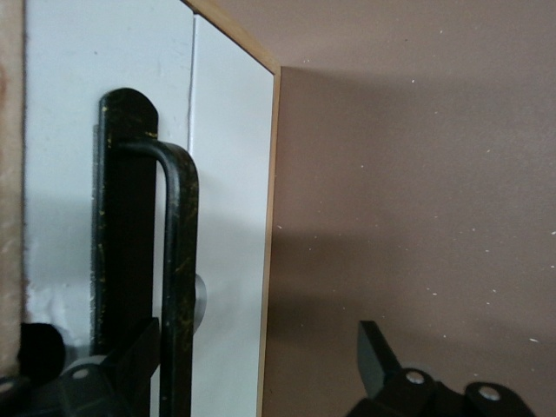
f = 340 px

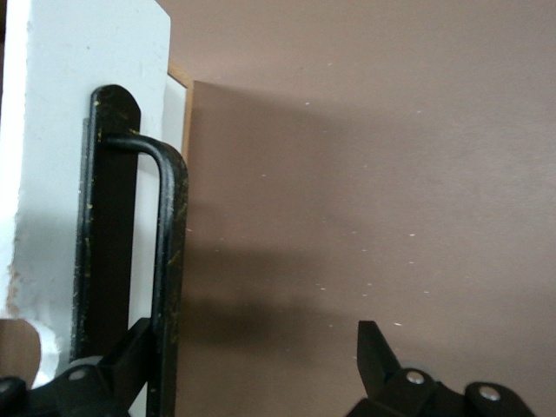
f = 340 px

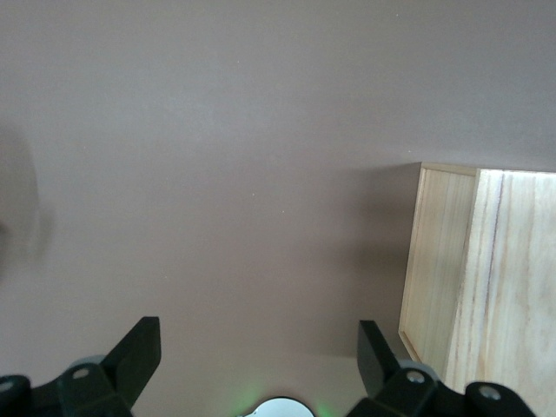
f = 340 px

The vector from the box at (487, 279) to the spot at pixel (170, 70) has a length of 24.4 inches.
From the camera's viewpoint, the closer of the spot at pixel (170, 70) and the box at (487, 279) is the box at (487, 279).
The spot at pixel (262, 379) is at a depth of 28.4 inches.
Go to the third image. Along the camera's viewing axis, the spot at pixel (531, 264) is 16.9 inches out.
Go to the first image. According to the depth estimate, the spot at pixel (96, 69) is 5.1 inches from the camera.
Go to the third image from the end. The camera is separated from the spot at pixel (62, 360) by 4.9 inches.
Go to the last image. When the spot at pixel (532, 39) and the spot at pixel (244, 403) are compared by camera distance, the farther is the spot at pixel (244, 403).
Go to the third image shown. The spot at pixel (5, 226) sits 27.5 inches from the camera.
